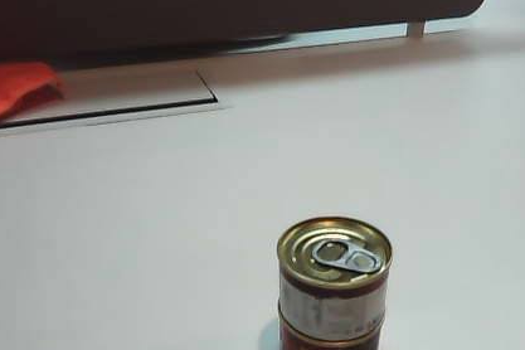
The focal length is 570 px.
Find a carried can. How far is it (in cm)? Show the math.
Position in the image: (333, 258)
Edges: (278, 305), (384, 305)
Apparent span = 384 - 278 = 106 px
Physical span ≈ 5.0 cm
Distance = focal length * physical span / apparent span = 570 * 5.0 / 106 = 26.9 cm
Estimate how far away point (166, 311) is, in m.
0.334
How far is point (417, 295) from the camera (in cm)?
35.0
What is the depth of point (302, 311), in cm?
26.0
